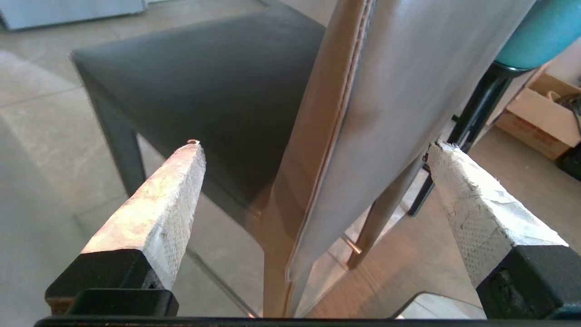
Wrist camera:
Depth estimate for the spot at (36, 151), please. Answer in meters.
0.965m

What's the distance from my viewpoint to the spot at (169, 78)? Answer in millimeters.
403mm

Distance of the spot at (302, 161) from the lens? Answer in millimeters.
190mm

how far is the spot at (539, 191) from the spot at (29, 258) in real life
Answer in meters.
1.838m

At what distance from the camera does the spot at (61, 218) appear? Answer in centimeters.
82.2cm

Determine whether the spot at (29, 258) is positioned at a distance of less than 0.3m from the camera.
no

